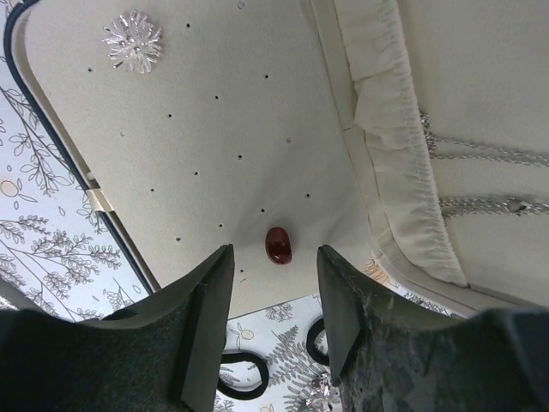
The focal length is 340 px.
How far from the camera would you say the silver snowflake brooch near (134,38) is? Reply in plain English.
The z-distance from the camera to the silver snowflake brooch near (134,38) is 11.8 centimeters.

How far do I shift left or right to line up with the silver snowflake brooch near (134,38)? Reply in plain English.
The off-center distance of the silver snowflake brooch near (134,38) from the gripper centerline is 5.0 centimeters left.

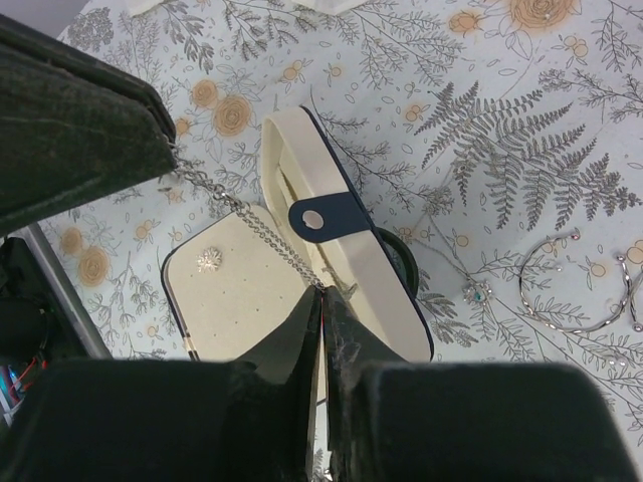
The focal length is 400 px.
How far from the camera would you say the case near (226,306) is? Reply in plain English.
The z-distance from the camera to the case near (226,306) is 29.8 centimeters.

How far do I shift left or right to line up with the silver flower stud near (208,261)? Reply in plain English.
The off-center distance of the silver flower stud near (208,261) from the gripper centerline is 9.1 centimeters left.

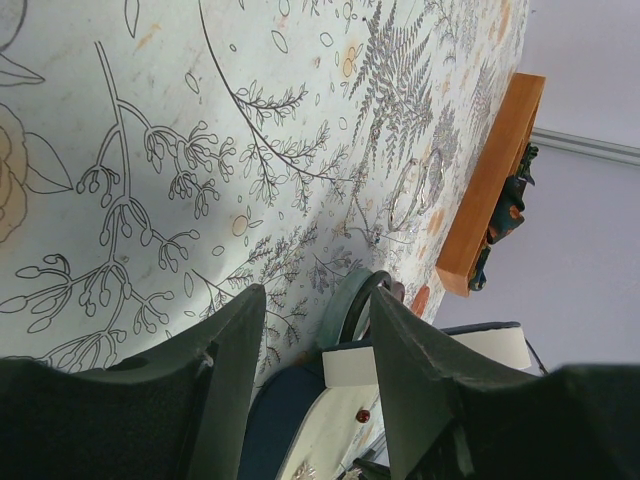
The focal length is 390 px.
How far from the camera would you say the red bead near (363,415) is? Reply in plain English.
The z-distance from the camera to the red bead near (363,415) is 31.3 centimeters.

How far do I shift left or right to line up with the red bead near (363,415)? Reply in plain English.
The off-center distance of the red bead near (363,415) from the gripper centerline is 3.7 centimeters right.

